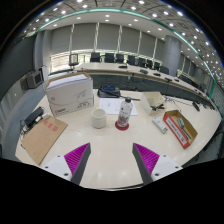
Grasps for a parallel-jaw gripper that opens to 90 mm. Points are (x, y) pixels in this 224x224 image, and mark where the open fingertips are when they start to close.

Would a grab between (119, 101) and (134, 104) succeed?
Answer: Yes

